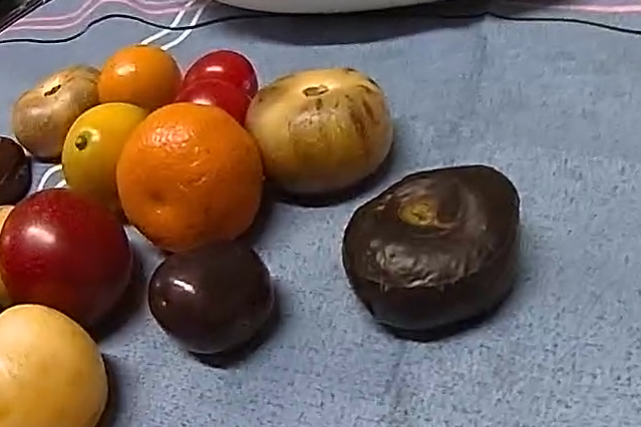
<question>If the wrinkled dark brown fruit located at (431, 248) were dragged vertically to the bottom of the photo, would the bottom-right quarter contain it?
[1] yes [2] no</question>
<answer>1</answer>
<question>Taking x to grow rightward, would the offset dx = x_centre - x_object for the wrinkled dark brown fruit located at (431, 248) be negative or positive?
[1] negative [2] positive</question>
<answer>1</answer>
